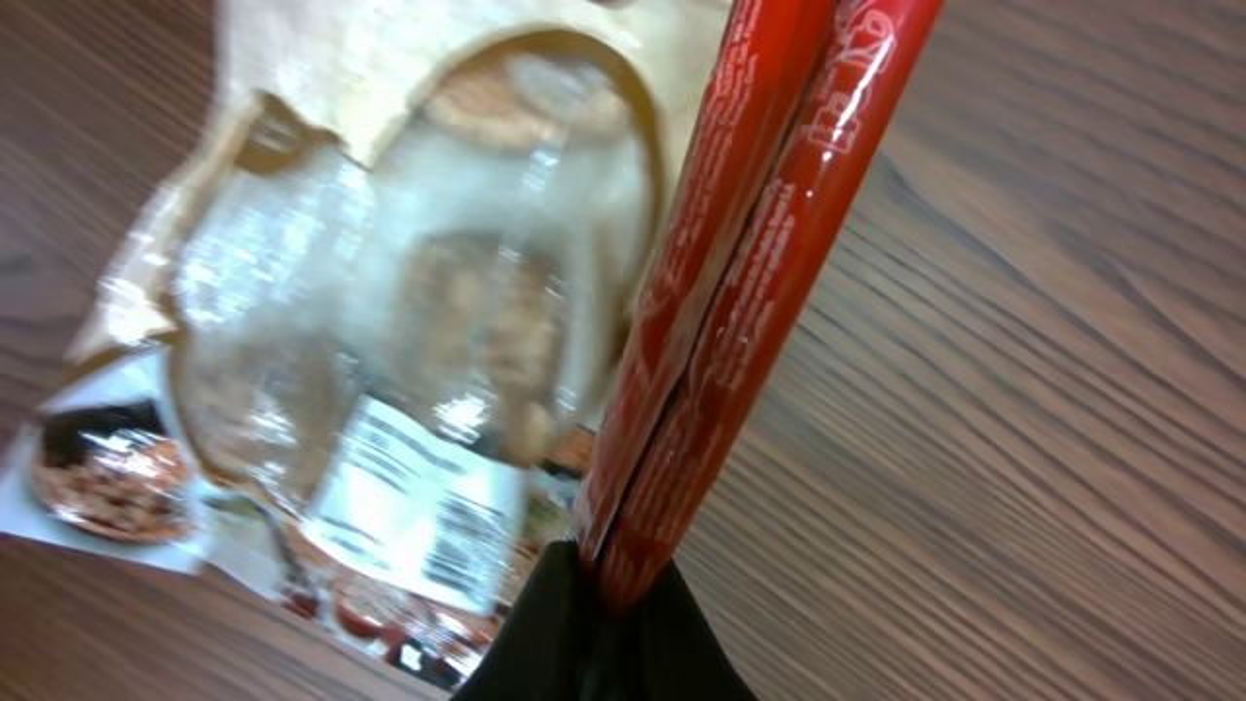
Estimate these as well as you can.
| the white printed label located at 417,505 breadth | 5cm. |
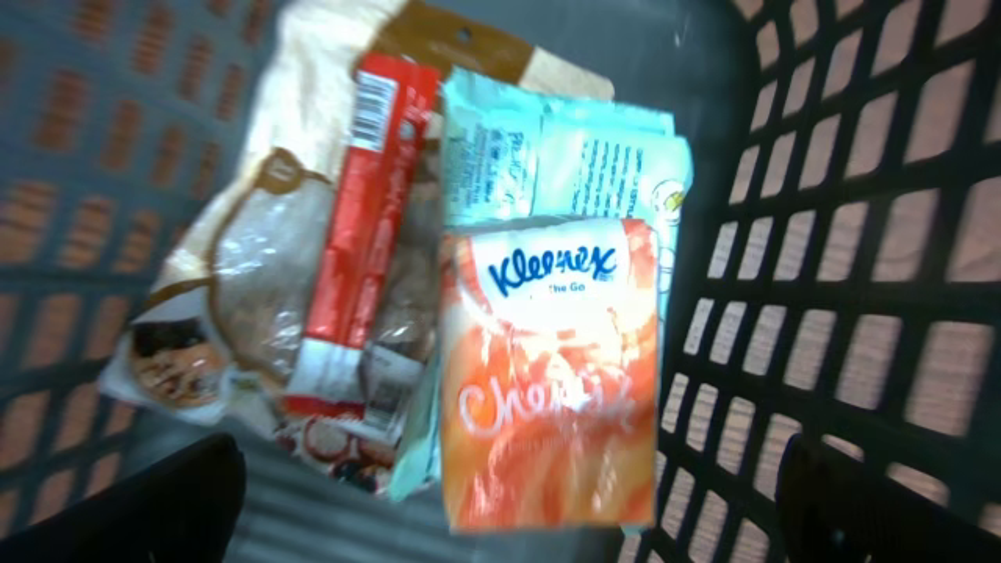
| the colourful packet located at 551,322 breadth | 5cm. |
